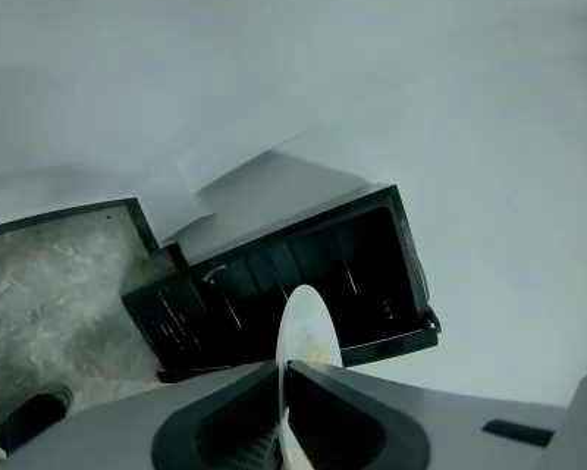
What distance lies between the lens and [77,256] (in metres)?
0.64

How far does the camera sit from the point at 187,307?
0.88 m

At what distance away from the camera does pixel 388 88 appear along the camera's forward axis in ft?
2.24

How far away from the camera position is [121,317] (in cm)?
72.3

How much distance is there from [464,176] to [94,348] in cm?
149.1

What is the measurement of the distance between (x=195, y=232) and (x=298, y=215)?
0.52 metres

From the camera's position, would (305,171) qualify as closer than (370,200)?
No

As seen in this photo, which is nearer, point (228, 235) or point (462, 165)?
point (462, 165)

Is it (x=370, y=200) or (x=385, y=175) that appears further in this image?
(x=385, y=175)

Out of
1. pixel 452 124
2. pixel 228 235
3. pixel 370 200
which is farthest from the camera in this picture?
pixel 228 235

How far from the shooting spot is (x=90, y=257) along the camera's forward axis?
2.271 feet

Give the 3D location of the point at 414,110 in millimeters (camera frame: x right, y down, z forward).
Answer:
(423, -440, 688)

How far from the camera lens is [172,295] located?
0.88m

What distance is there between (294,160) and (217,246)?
0.52 m

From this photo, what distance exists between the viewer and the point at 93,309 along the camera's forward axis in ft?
2.07

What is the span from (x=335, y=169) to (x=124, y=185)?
82.4 centimetres

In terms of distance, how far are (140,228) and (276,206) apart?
69.2 cm

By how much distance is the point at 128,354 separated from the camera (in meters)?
0.68

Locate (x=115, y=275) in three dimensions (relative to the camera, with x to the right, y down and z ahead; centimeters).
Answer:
(-75.8, 15.9, 77.3)

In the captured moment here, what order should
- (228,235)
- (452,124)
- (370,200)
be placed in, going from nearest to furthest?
1. (370,200)
2. (452,124)
3. (228,235)

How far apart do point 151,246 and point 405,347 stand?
1.11m

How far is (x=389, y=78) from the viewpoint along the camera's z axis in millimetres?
667

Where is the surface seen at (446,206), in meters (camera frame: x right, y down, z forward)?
(0.566, -0.114, 0.740)
